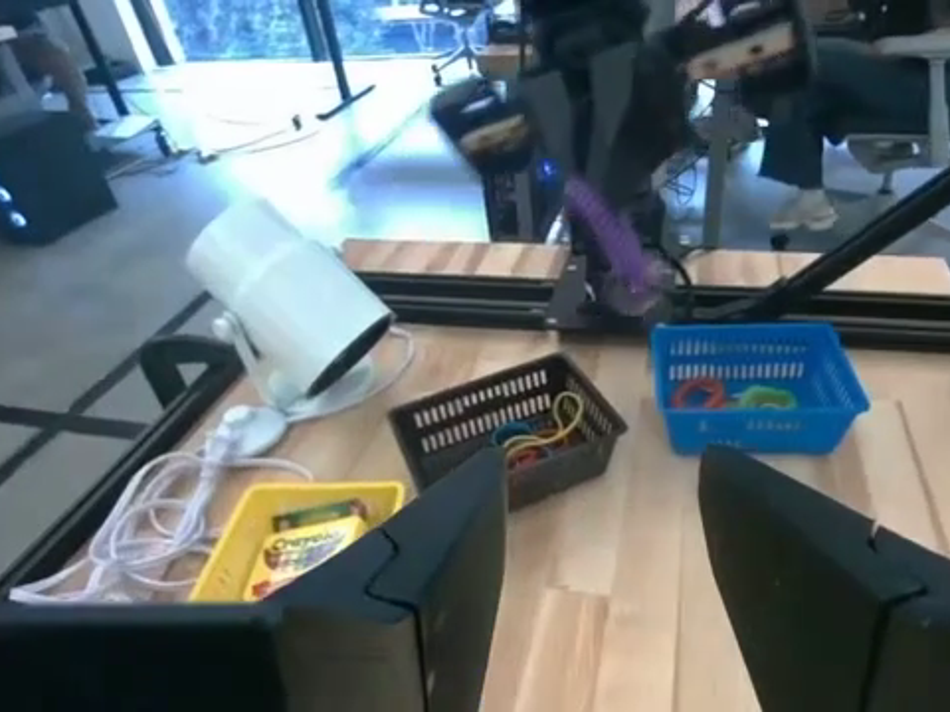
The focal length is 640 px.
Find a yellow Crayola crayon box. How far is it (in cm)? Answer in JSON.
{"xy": [299, 546], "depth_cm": 41.8}
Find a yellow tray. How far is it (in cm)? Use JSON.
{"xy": [268, 501], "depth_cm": 44.2}
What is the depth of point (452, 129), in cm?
33.0
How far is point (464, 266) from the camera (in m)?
0.791
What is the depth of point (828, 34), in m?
1.796
